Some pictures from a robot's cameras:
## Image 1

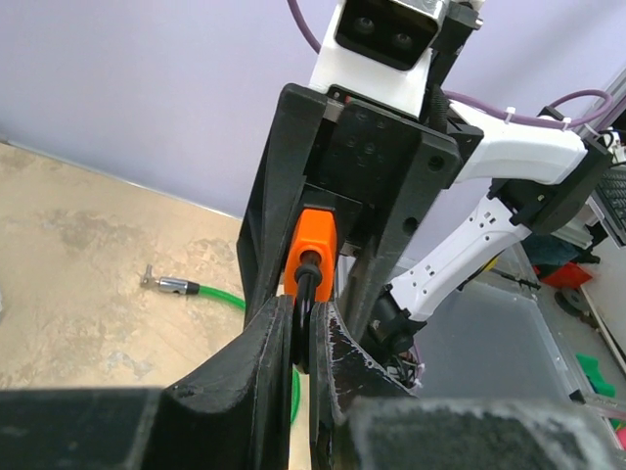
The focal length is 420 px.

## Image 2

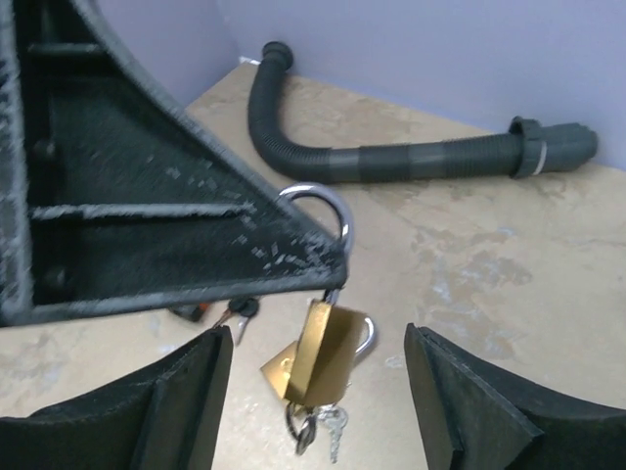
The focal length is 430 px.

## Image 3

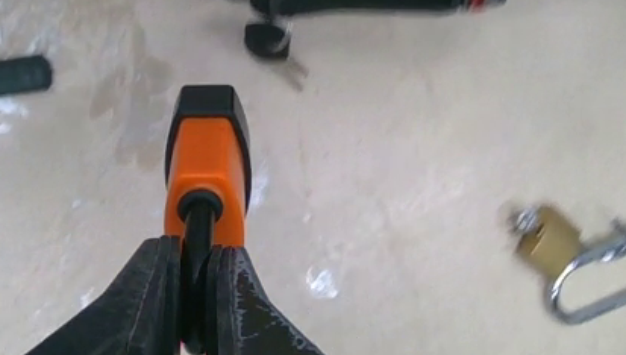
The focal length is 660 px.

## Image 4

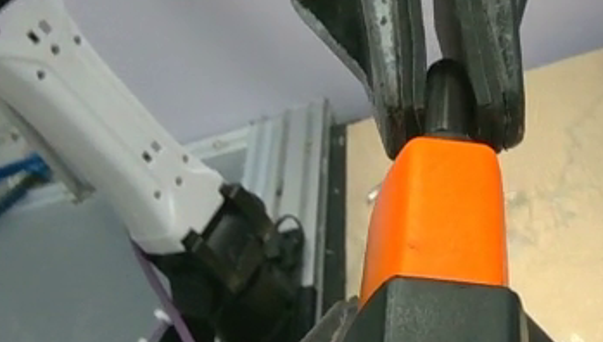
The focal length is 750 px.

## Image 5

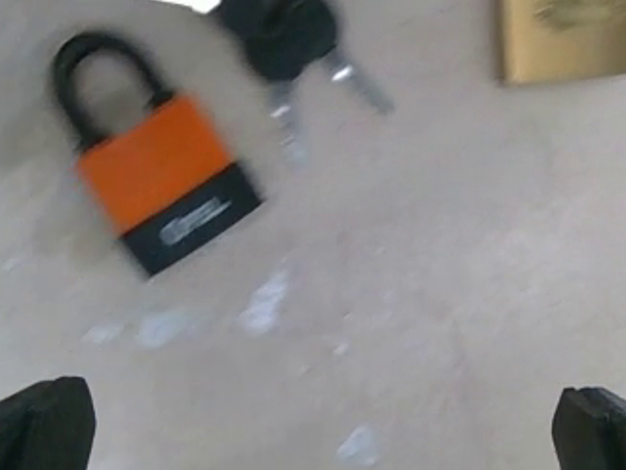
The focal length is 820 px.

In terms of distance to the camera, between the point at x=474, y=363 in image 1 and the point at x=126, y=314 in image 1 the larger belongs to the point at x=474, y=363 in image 1.
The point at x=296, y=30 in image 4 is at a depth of 815 mm.
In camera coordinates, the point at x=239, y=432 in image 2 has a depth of 389 mm.
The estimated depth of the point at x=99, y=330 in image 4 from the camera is 759 mm.
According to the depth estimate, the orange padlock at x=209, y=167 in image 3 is 156 mm from the camera.
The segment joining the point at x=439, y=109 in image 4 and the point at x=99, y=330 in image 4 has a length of 692 mm.
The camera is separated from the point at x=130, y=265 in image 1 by 657 mm.
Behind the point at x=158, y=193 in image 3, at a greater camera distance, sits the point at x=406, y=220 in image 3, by 59 mm.
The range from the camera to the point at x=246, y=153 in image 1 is 798 mm.
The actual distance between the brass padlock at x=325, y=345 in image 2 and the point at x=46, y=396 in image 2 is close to 459 mm.
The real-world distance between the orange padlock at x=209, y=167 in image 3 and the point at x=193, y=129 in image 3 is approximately 17 mm.
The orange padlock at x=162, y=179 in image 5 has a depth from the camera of 253 mm.
